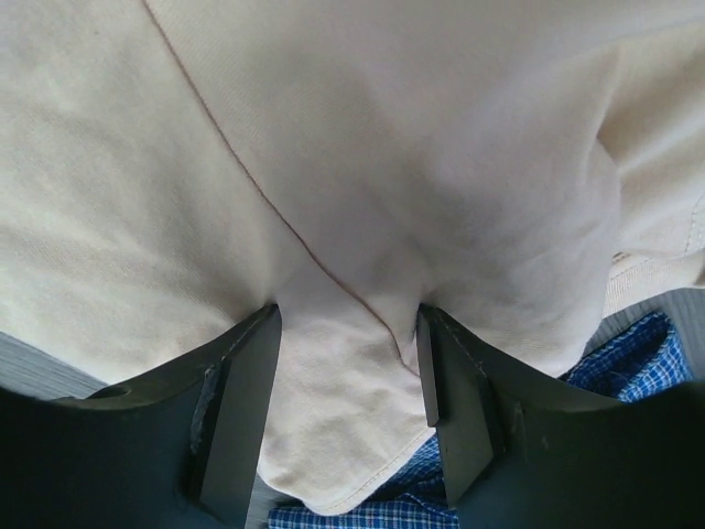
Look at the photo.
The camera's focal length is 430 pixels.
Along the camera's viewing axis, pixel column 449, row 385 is 10.4 centimeters out.
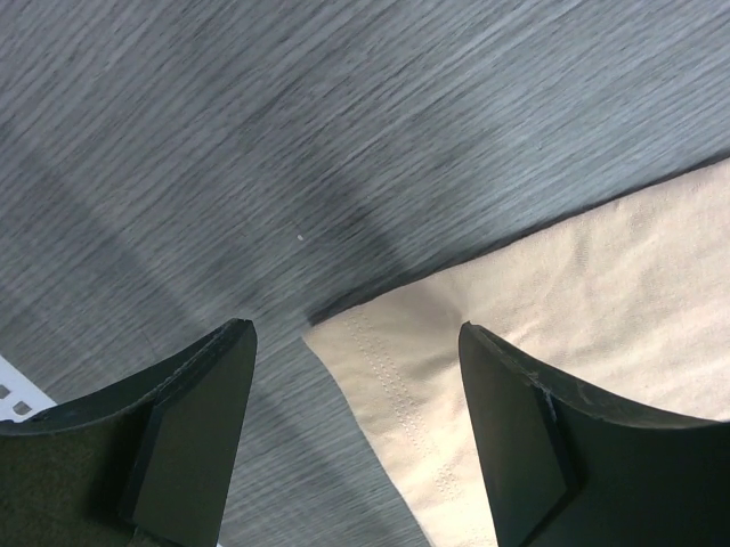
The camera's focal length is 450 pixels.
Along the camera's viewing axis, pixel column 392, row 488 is 19.5 centimeters out.
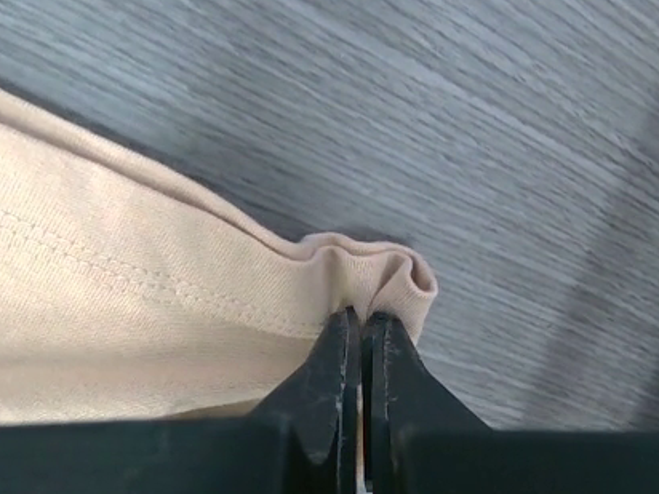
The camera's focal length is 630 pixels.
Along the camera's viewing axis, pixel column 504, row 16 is 14.7 centimeters out.
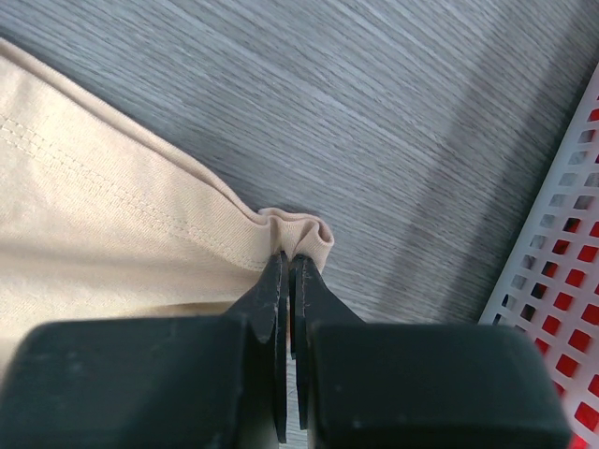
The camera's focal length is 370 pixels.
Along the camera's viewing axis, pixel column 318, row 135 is 14.8 centimeters out.
